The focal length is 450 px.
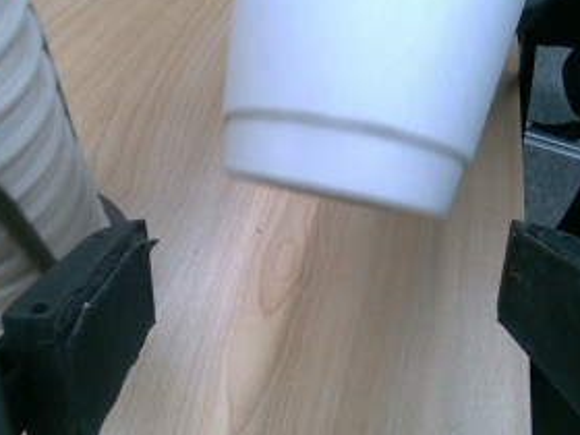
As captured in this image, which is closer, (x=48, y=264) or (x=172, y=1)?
(x=48, y=264)

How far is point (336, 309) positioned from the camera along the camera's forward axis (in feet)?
0.745

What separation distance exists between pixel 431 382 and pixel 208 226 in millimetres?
136

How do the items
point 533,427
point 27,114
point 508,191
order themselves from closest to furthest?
point 27,114 → point 533,427 → point 508,191

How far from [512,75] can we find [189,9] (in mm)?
262

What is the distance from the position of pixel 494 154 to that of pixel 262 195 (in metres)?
0.163

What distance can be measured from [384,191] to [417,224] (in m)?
0.172

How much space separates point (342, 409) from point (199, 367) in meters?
0.067

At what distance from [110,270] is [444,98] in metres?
0.077

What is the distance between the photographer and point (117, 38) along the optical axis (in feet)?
1.055

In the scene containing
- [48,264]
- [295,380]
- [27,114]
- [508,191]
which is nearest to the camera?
[27,114]

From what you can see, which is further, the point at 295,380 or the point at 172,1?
the point at 172,1

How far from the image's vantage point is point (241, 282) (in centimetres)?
22.8

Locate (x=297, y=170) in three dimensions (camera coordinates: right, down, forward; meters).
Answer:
(0.002, -0.010, 0.101)

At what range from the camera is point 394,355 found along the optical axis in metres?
0.217

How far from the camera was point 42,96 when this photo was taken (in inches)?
4.93

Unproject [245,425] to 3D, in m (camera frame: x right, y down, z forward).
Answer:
(-0.019, 0.089, 0.191)

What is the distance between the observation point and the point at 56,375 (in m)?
0.064

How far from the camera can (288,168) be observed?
102 mm

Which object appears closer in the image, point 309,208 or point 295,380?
point 295,380

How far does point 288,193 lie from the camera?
0.868 feet

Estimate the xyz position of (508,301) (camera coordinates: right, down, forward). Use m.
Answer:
(0.045, 0.017, 0.093)

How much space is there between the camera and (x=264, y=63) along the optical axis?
0.101 metres
